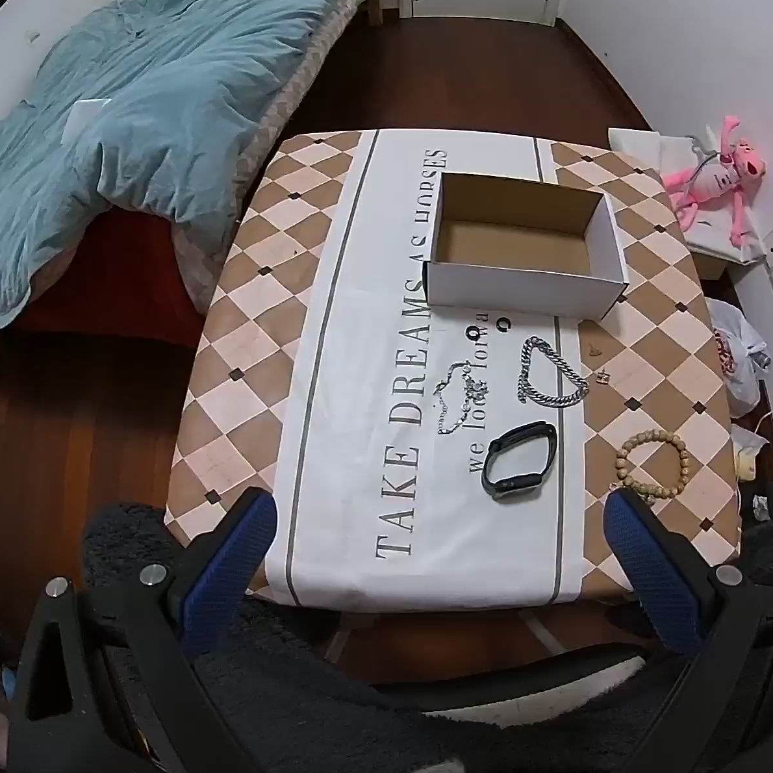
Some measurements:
Which way, left or right, should the white cardboard box at [512, 244] be dragged across the image to reach the pink plush toy?
right
Please say whether the black wristband is too wide for gripper fingers that open to 0.16 metres. Reply YES or NO.
NO.
Someone wants to drag the black wristband to the pink plush toy. Do they drag it right or left in the picture?
right
